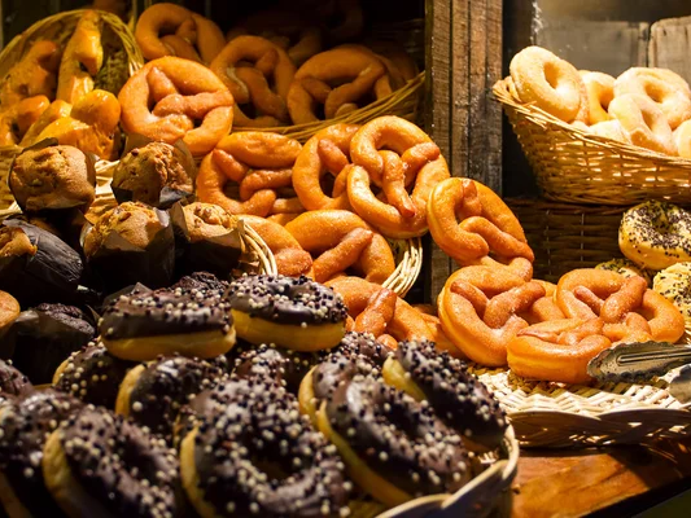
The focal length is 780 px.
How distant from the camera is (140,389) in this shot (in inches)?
46.8

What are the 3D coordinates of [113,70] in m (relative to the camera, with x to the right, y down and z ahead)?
(-1.01, -0.82, 3.39)

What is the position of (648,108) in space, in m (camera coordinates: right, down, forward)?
(1.33, -0.66, 3.40)

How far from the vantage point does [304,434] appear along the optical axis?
1.12 metres

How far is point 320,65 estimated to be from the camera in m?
3.40

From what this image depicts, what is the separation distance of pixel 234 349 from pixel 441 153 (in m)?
1.86

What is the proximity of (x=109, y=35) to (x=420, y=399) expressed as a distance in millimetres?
2763

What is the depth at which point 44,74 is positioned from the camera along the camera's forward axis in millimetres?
3370

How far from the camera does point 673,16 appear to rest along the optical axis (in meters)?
4.35

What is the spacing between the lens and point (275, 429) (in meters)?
1.11

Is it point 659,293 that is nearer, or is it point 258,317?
point 258,317

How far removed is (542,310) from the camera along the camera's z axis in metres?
2.41

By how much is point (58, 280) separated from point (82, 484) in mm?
819

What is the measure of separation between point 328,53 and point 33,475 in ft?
8.84

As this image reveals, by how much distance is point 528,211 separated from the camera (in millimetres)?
3409

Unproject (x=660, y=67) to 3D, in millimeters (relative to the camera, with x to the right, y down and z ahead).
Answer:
(1714, -1040, 4207)

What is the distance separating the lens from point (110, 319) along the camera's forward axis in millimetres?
1298

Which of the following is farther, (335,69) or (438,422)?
(335,69)

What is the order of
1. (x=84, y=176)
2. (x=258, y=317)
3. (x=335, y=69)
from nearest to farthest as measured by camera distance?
(x=258, y=317), (x=84, y=176), (x=335, y=69)

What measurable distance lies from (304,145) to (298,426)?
202 centimetres

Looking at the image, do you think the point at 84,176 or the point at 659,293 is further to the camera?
the point at 659,293

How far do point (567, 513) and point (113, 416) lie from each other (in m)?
0.84

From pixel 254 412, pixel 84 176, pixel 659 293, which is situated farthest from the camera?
pixel 659 293
